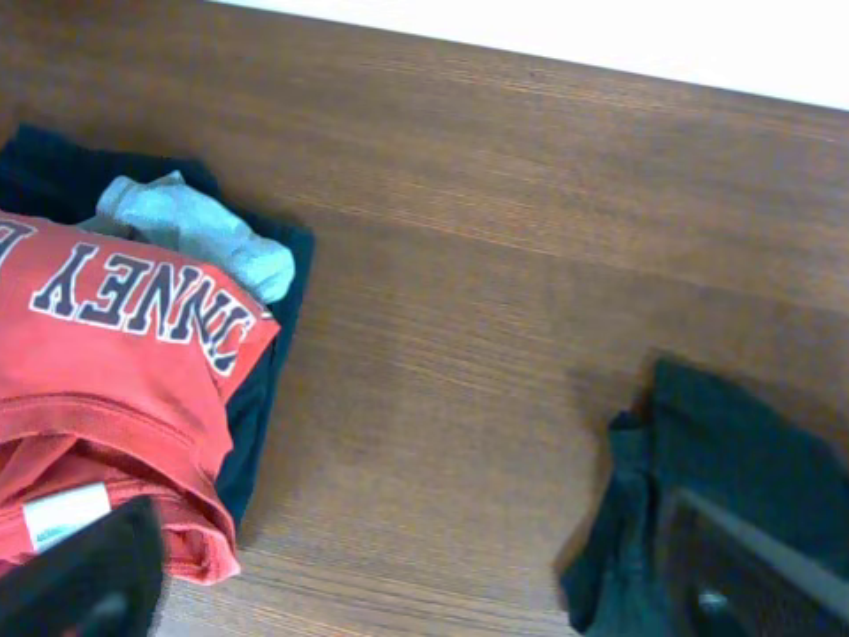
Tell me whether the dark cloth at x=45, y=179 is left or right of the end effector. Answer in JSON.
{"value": "left"}
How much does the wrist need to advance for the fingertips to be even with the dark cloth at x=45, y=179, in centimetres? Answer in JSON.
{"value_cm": 33.5}
